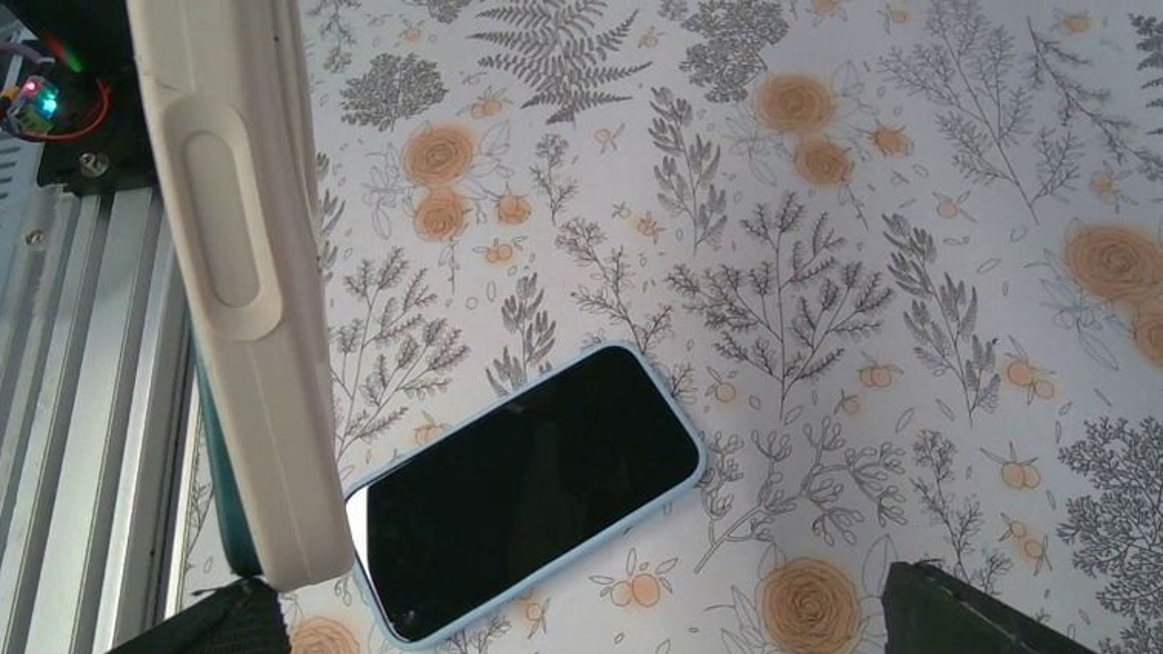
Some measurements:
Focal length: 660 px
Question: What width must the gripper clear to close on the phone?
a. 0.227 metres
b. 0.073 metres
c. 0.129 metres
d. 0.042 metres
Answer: b

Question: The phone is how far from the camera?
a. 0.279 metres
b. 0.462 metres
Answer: a

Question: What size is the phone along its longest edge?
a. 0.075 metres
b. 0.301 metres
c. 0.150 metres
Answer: c

